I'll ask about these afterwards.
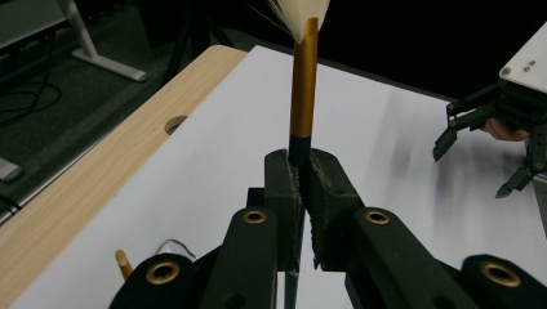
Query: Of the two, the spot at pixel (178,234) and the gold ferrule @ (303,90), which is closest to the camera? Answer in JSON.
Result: {"answer": "gold ferrule @ (303,90)"}
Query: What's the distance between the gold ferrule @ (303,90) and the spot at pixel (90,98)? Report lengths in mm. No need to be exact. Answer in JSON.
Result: {"answer_mm": 1617}
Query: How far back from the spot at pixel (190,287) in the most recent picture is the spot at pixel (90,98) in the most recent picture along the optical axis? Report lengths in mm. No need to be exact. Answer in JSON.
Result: {"answer_mm": 1338}
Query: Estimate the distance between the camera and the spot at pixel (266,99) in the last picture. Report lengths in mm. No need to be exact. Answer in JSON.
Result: {"answer_mm": 464}
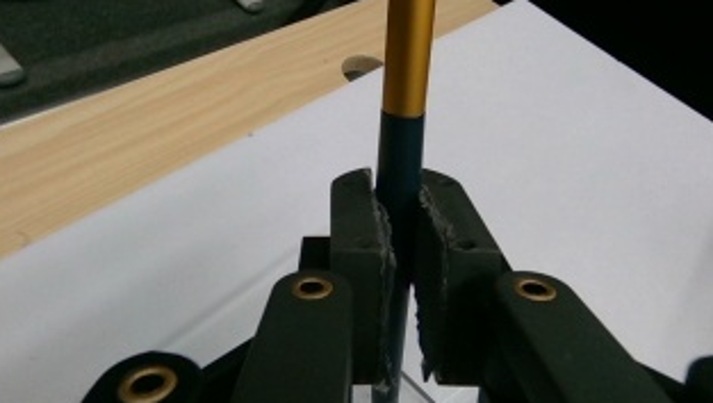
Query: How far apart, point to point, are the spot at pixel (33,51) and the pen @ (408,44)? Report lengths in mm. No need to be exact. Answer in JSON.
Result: {"answer_mm": 1417}
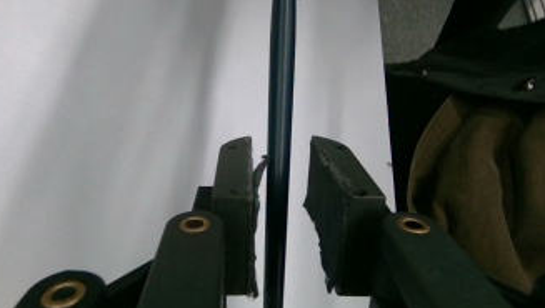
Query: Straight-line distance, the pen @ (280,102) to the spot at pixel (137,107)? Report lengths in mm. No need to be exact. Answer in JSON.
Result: {"answer_mm": 133}
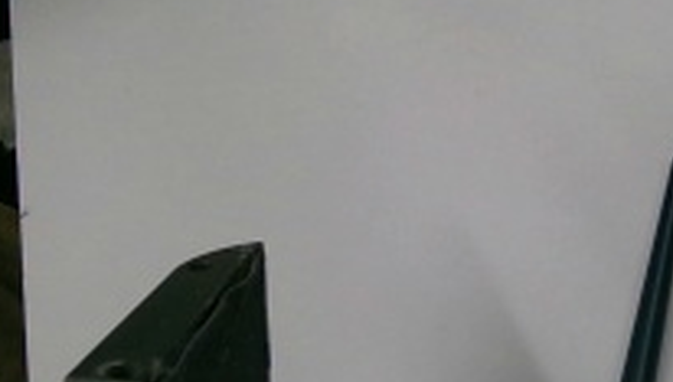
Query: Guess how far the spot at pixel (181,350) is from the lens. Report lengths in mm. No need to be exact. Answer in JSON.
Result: {"answer_mm": 76}
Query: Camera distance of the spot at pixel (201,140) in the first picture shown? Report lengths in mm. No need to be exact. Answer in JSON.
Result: {"answer_mm": 398}
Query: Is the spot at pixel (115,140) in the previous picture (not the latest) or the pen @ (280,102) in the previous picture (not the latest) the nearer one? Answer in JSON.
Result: {"answer": "pen @ (280,102) in the previous picture (not the latest)"}
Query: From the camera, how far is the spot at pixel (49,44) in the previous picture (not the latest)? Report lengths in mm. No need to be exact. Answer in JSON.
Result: {"answer_mm": 210}
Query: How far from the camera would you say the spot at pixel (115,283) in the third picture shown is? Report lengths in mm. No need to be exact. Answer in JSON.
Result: {"answer_mm": 66}
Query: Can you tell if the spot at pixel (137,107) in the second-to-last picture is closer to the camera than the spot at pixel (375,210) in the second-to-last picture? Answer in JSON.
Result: {"answer": false}
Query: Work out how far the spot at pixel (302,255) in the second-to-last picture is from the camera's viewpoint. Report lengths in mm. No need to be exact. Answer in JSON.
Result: {"answer_mm": 178}
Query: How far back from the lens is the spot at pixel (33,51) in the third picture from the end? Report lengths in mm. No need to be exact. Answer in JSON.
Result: {"answer_mm": 1192}
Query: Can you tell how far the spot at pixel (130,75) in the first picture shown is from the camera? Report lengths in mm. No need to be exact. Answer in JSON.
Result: {"answer_mm": 1487}
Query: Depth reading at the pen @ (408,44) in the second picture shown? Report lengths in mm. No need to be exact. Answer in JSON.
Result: {"answer_mm": 85}
